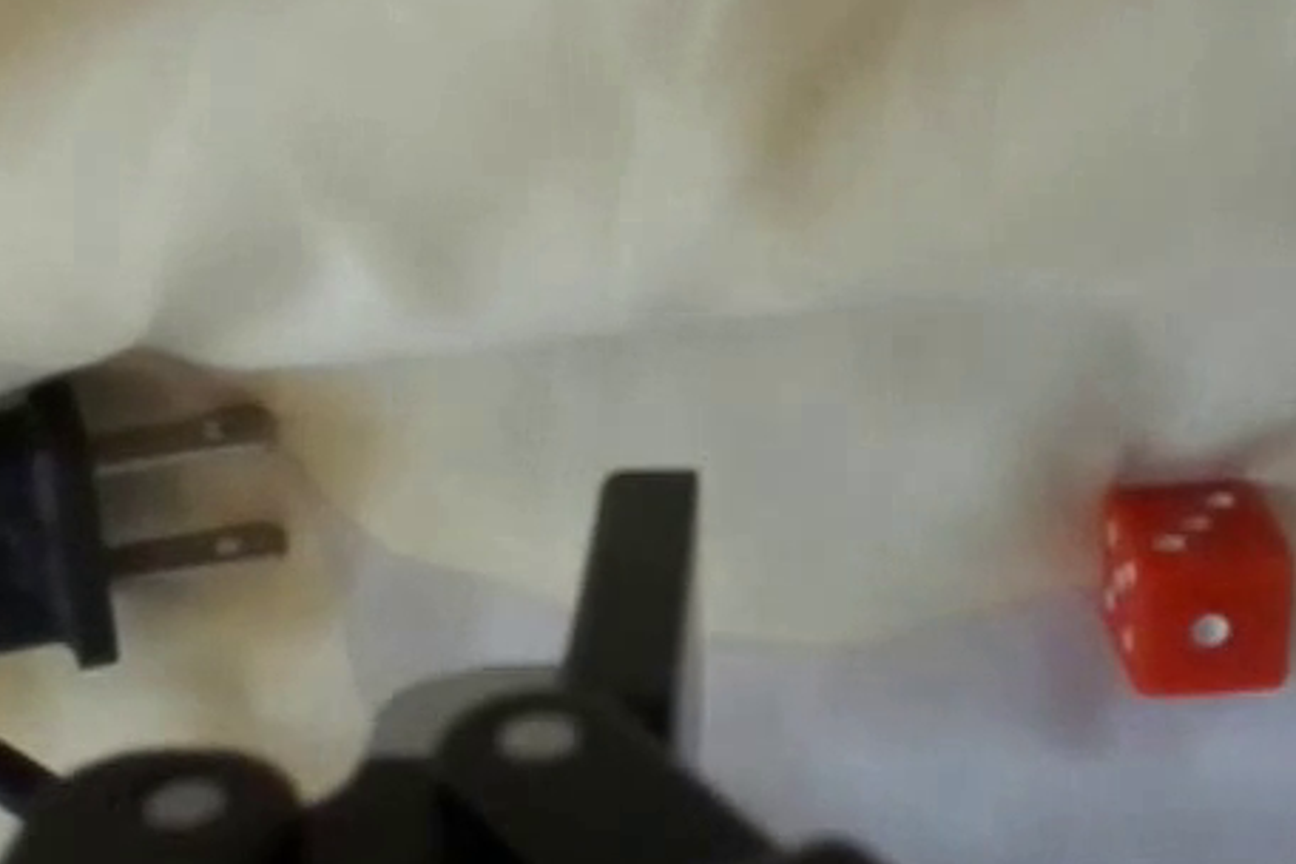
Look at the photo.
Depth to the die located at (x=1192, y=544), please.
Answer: Estimated at 8in.
